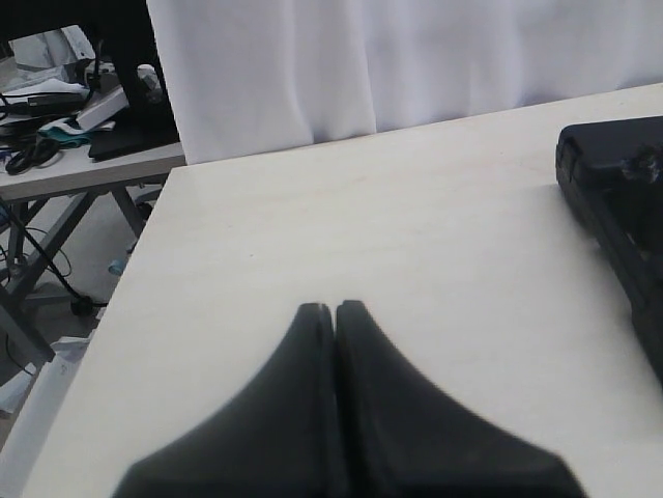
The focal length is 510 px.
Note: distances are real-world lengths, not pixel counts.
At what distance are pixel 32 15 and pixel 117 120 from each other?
0.639 feet

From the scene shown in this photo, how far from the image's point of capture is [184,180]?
0.655 meters

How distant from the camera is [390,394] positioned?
75mm

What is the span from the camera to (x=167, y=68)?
24.71 inches

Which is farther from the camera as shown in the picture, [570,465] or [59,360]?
[59,360]

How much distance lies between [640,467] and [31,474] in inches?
14.01

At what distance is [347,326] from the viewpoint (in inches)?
4.02

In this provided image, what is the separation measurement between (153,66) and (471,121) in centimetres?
47.1

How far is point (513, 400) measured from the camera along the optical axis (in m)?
0.312

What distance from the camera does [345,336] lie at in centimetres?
9.7

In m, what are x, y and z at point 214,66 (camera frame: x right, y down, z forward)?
(-0.140, -0.194, 0.627)

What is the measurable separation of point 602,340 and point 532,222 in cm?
14.3

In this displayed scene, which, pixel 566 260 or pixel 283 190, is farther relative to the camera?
pixel 283 190

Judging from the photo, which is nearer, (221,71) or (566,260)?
(566,260)

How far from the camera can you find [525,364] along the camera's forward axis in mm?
332

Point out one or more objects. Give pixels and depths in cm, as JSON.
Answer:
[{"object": "case", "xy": [617, 202], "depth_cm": 39.2}]

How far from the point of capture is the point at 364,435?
64 millimetres

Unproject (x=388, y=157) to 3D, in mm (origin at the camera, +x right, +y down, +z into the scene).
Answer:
(72, -82, 615)
